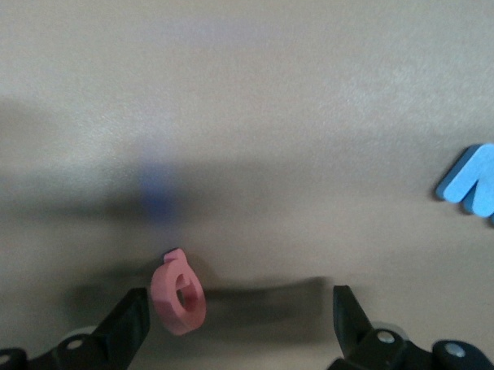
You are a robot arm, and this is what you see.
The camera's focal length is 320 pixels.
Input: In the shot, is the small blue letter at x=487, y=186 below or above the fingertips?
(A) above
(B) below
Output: (A) above
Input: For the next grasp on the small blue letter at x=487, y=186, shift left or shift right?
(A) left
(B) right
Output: (B) right
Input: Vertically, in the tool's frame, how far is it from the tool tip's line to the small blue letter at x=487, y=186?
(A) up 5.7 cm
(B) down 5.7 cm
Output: (A) up 5.7 cm
